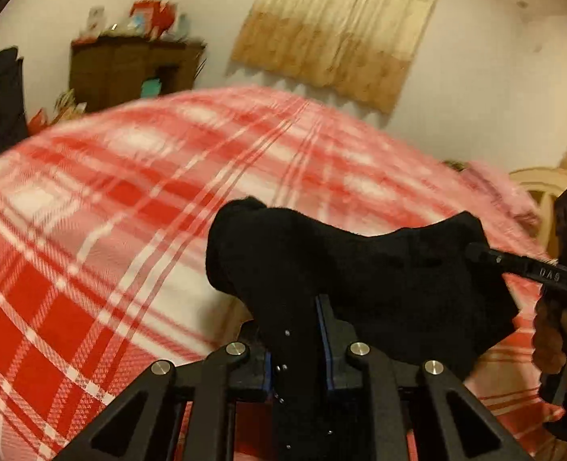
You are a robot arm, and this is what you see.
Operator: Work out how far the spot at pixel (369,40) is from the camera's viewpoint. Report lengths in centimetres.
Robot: 157.6 cm
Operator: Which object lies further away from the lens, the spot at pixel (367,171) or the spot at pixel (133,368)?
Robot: The spot at pixel (367,171)
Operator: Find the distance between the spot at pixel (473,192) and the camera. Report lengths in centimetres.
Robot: 97.0 cm
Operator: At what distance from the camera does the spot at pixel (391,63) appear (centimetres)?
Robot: 165.0 cm
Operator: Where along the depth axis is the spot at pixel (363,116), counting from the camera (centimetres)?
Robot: 204.0 cm
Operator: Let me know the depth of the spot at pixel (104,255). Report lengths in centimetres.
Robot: 13.6 cm
